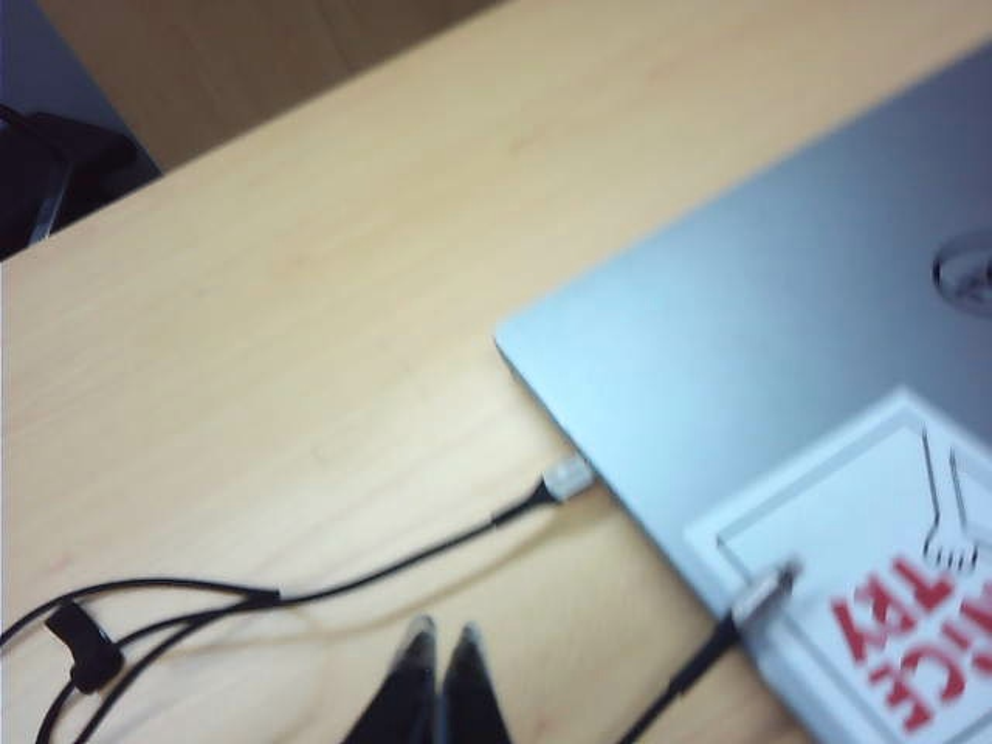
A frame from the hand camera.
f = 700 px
Query: To check whether a tray fits between them, you run a ruler from the round Dell logo toward the laptop. Which way in the picture does it point, left or right?
(1) left
(2) right
Result: (1) left
Query: If an object at the centre and the laptop were listed from left to right, would the laptop be listed after or before the centre object?
(1) before
(2) after
Result: (2) after
